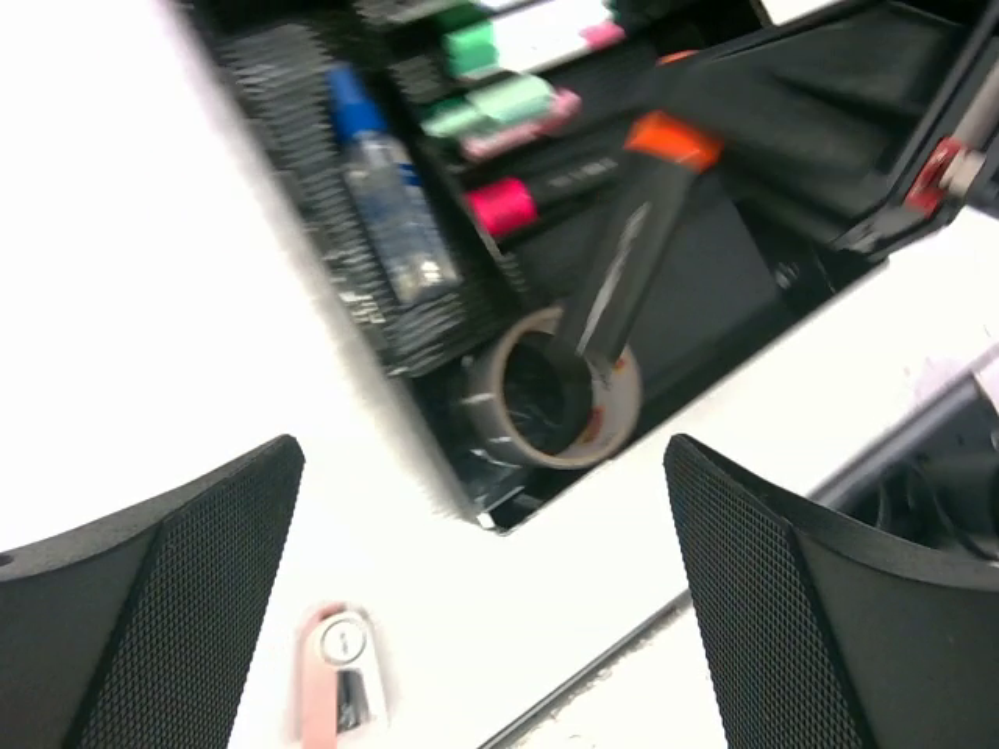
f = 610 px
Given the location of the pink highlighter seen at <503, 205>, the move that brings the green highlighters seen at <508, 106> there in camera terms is 0 inches to the left, 2 inches down and 0 inches forward.
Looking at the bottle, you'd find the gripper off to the right in this shot.
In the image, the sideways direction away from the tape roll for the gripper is left.
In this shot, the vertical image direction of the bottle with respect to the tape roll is up.
